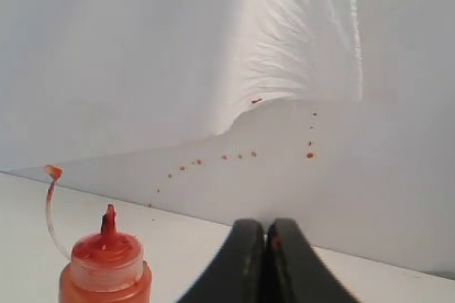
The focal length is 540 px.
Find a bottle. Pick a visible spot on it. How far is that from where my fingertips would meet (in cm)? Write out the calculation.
Where the fingertips would meet: pixel (263, 286), depth ≈ 12.0 cm
Bottle: pixel (107, 277), depth ≈ 41.2 cm
Forward = object depth − fingertip depth = 41.2 − 12.0 = 29.2 cm
Right of the fingertips ≈ -11.4 cm
Down from the fingertips ≈ 7.4 cm
Distance = √(forward² + right² + down²) = √(29.2² + (-11.4)² + 7.4²) = 32.2 cm
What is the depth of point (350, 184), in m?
0.793
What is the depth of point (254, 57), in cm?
72.9
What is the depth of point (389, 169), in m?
0.774
